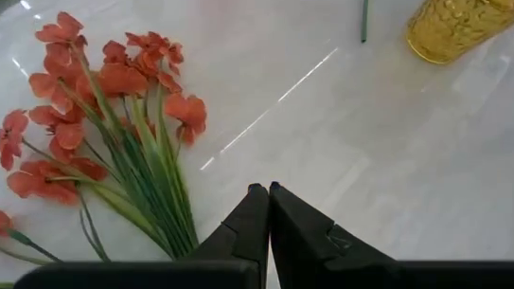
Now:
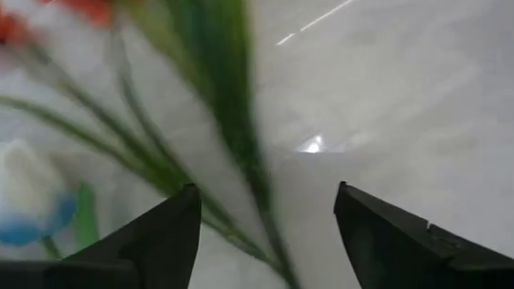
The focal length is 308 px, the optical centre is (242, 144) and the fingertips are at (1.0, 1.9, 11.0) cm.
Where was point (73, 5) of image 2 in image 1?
[48, 194]
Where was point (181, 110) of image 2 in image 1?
[141, 255]
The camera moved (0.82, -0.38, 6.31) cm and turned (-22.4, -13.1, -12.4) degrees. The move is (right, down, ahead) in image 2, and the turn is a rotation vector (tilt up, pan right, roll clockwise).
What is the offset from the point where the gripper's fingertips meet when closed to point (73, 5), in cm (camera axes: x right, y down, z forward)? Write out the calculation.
Same point in image 1: (48, 194)
Lens distortion: small
With the camera's turn undone = (48, 194) rotated by (22.4, 13.1, 12.4) degrees = (137, 40)
Parallax in x = 137 - 73 = 64 px
Pixels from centre = 137 - 242 = -105 px
Depth = (focal length * move right - pixels from centre * move ahead) / parallax = (308 * 0.82 - (-105) * 6.31) / 64 = (252.56 - (-662.55)) / 64 = 915.11 / 64 = 14.3 cm
Right of the camera ≈ -8.0 cm
Down from the camera ≈ -6.5 cm
Offset = (right, down, depth) - fingertips = (-8.0, -6.5, 14.3) - (1.0, 1.9, 11.0) = (-9.0, -8.4, 3.3) cm
Would the fingertips close on that exact spot? no
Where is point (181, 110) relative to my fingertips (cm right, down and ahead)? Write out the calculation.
Same point in image 1: (141, 255)
Lens distortion: small
With the camera's turn undone = (141, 255) rotated by (22.4, 13.1, 12.4) degrees = (211, 114)
Parallax in x = 211 - 181 = 30 px
Pixels from centre = 211 - 242 = -31 px
Depth = (focal length * move right - pixels from centre * move ahead) / parallax = (308 * 0.82 - (-31) * 6.31) / 30 = (252.56 - (-195.61)) / 30 = 448.17 / 30 = 14.9 cm
Right of the camera = (x - centre x) * depth / focal length = (181 - 242) * 14.9 / 308 = -3.0 cm
Down from the camera = (y - centre y) * depth / focal length = (110 - 144) * 14.9 / 308 = -1.6 cm
Offset = (right, down, depth) - fingertips = (-3.0, -1.6, 14.9) - (1.0, 1.9, 11.0) = (-4.0, -3.5, 3.9) cm
Would the fingertips close on that exact spot? no
